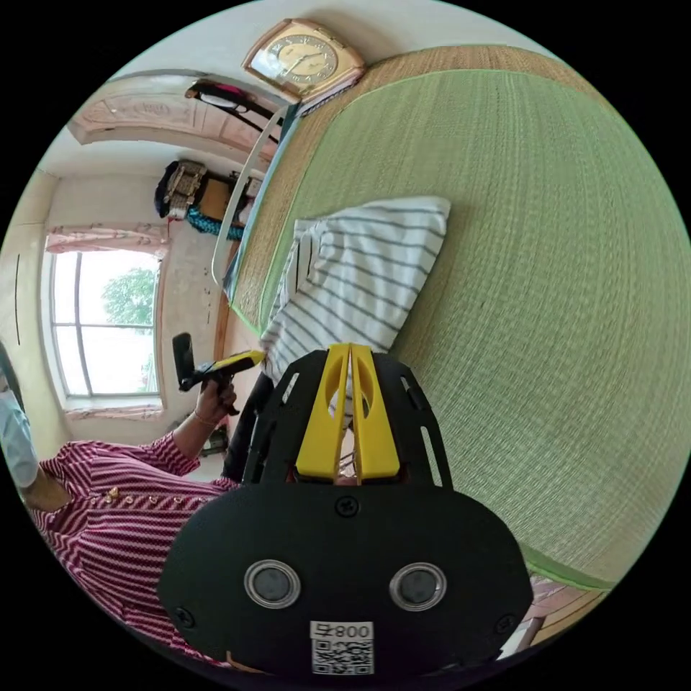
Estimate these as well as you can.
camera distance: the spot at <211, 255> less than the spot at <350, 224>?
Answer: no
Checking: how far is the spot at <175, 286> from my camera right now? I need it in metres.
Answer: About 1.70 meters.
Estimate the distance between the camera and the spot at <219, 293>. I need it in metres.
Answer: The depth is 2.07 meters.
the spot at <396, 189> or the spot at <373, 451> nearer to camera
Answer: I'd say the spot at <373, 451>.
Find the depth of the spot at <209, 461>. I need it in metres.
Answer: It's about 2.23 meters away.
